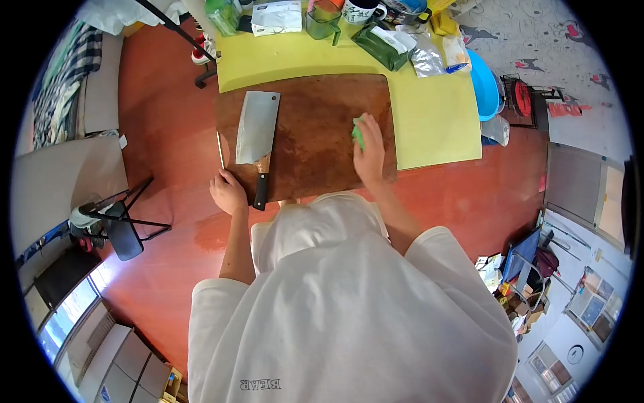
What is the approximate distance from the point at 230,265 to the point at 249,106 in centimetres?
35.8

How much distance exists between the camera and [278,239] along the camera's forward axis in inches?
17.15

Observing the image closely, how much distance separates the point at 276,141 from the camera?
0.466 metres

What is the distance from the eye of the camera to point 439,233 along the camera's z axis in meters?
0.331

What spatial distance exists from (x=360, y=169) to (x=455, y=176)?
4.568 ft

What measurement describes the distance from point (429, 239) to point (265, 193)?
37.1 cm

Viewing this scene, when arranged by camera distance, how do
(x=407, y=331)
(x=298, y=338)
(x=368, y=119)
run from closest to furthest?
(x=407, y=331)
(x=298, y=338)
(x=368, y=119)

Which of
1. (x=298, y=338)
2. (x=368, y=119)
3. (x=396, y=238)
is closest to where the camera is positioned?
(x=298, y=338)

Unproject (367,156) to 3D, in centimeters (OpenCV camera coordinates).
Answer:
(9.7, -11.3, 44.6)

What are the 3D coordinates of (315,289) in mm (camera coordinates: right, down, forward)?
(-11, 108, 258)

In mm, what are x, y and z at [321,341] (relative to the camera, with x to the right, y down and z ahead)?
(-3, 142, 188)

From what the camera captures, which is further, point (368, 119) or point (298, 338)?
point (368, 119)

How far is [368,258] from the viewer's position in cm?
29.6

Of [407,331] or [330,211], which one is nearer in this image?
[407,331]

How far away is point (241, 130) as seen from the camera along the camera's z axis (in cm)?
44.0

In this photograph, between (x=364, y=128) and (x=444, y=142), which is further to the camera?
(x=444, y=142)

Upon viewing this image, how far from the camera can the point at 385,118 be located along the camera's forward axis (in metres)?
0.480

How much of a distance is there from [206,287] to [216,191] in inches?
9.37

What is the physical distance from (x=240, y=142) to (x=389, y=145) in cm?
37.3

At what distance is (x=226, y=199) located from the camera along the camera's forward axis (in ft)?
1.479

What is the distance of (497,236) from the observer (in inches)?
72.19

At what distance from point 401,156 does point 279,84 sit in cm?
37.2

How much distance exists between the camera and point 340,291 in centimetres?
24.7
